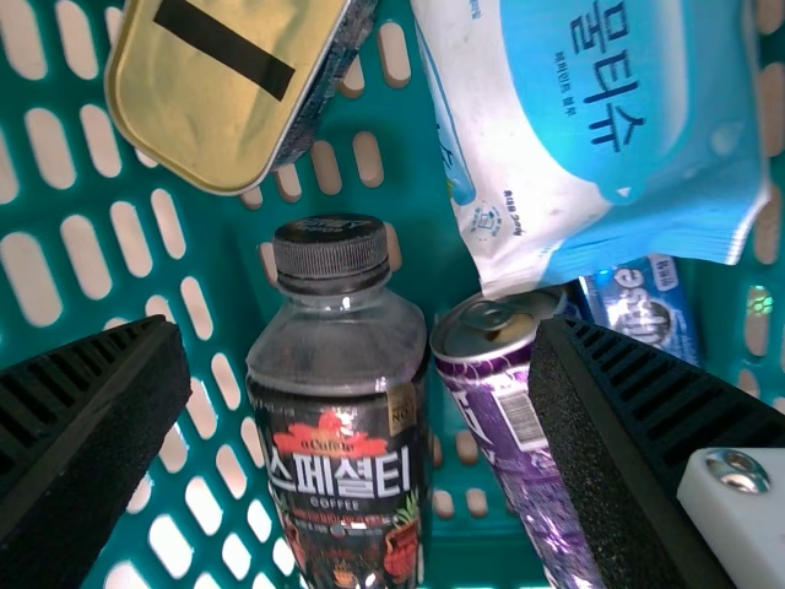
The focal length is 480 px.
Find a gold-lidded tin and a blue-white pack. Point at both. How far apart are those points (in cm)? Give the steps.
Gold-lidded tin: pixel (215, 86), depth: about 14.2 cm
Blue-white pack: pixel (589, 135), depth: about 13.3 cm
Offset across the image: about 10.9 cm
Depth offset = 14.2 - 13.3 = 0.9 cm
Total distance = sqrt(offset across the image^2 + depth offset^2) = sqrt(10.9^2 + 0.9^2) = 10.9 cm
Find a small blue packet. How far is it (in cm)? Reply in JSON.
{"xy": [644, 307], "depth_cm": 17.6}
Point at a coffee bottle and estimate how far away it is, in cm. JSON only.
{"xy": [337, 460], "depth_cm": 16.5}
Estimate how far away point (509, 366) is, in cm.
15.6
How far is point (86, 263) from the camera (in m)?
0.145
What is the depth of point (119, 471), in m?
0.087
